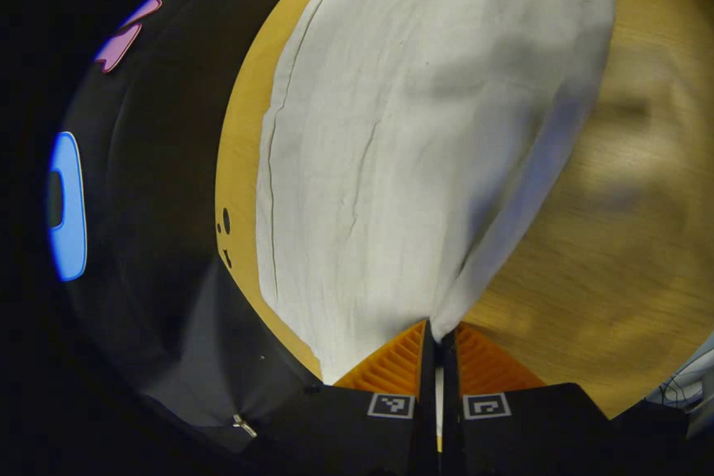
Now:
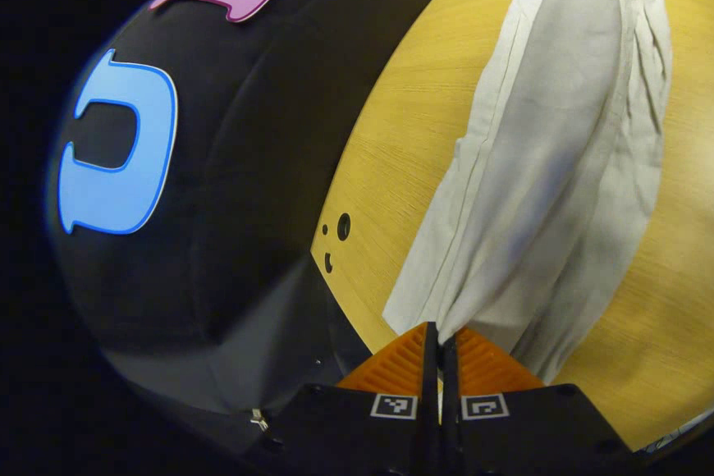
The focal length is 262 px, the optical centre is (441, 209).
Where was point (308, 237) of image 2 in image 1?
[213, 238]
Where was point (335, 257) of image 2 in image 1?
[229, 251]
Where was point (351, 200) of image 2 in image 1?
[225, 195]
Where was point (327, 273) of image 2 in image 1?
[230, 268]
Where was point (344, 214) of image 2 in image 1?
[224, 209]
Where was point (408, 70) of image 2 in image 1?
[254, 61]
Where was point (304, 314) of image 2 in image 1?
[233, 313]
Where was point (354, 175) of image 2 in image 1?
[225, 171]
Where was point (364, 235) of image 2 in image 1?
[237, 224]
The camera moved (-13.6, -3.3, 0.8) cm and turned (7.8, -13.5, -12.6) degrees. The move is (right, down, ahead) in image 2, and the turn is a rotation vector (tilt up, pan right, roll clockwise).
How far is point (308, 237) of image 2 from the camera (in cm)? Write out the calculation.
Same point in image 1: (213, 238)
Lens distortion: too large to triangulate
Estimated depth ≈ 55.6 cm
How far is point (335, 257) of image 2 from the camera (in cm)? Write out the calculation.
Same point in image 1: (229, 251)
Lens distortion: too large to triangulate
Estimated depth ≈ 46.5 cm
